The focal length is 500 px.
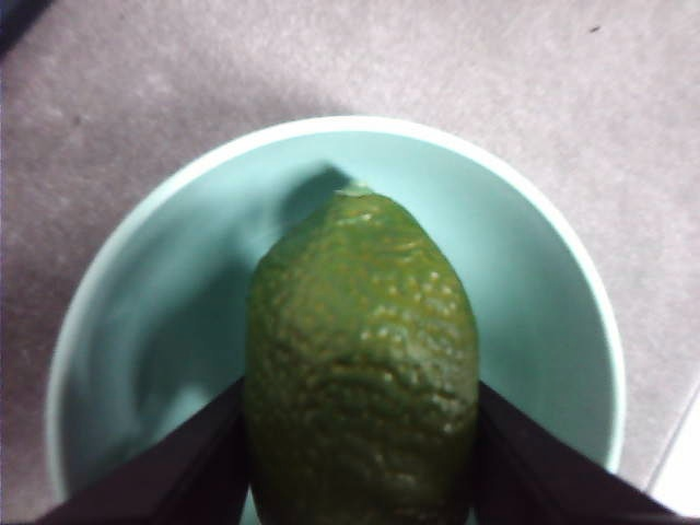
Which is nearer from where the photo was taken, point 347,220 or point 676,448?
point 347,220

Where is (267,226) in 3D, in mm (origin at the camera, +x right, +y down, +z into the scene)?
(-26, -10, 142)

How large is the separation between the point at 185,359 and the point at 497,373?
0.088m

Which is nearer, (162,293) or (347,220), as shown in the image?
(347,220)

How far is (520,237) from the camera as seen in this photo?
0.413ft

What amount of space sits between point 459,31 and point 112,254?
140 mm

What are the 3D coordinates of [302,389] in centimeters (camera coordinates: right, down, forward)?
(-0.9, 2.1, 8.1)

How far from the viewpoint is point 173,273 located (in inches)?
4.88

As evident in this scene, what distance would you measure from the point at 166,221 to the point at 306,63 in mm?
84

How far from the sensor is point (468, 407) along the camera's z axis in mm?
88

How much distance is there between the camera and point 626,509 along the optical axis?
68 mm

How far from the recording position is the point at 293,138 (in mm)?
107

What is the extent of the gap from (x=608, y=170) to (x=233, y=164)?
0.143 meters

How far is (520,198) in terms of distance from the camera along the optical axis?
11.6 cm

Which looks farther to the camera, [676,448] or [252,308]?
[676,448]

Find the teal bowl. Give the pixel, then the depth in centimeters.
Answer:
(165, 317), 13.0 centimeters

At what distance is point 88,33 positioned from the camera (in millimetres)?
152

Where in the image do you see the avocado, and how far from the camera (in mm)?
(361, 350), 79 mm

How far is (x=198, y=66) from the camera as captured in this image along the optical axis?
0.158 metres
